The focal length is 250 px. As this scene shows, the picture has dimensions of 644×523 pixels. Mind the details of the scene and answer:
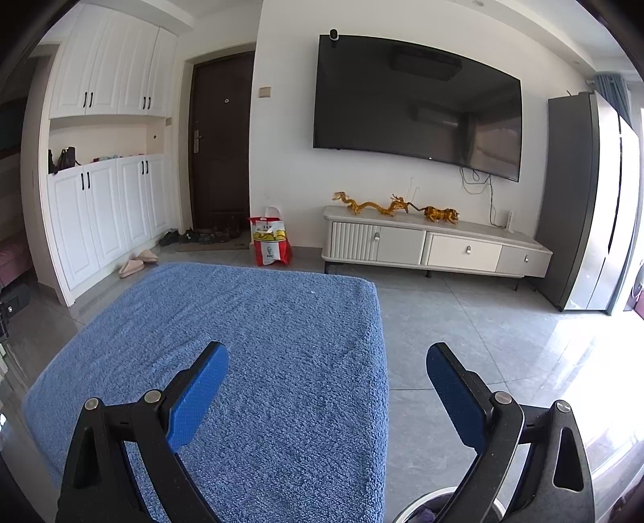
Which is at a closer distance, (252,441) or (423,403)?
(252,441)

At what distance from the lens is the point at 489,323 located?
1.159m

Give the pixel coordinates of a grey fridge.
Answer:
(584, 201)

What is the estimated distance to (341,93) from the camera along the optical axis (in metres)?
1.281

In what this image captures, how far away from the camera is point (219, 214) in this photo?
239.7 centimetres

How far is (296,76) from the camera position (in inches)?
51.05

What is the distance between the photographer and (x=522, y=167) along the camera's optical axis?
1371 millimetres

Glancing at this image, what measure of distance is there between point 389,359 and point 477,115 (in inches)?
66.12

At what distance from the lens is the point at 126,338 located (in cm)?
33.2

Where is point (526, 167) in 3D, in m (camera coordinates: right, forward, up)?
(1.587, 1.359, 0.848)

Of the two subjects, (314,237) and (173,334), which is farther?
(314,237)

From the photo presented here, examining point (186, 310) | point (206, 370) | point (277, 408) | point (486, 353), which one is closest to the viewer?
point (206, 370)

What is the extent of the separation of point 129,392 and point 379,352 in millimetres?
385

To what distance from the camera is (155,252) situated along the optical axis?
74.78 inches

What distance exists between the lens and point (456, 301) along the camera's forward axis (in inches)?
54.15

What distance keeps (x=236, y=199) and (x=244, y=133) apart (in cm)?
67.6

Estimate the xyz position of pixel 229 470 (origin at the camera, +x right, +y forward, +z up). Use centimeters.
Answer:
(-10.1, 18.0, -20.2)

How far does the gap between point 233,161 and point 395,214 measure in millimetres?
1673

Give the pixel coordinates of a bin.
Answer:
(427,501)
